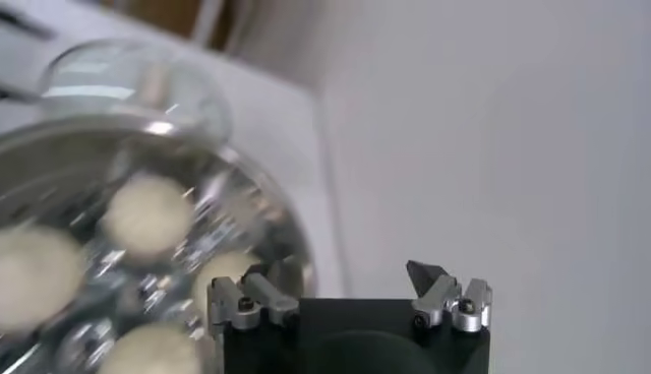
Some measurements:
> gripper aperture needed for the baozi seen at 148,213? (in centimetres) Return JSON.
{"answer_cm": 7.5}
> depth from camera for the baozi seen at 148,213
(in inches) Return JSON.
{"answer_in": 12.3}
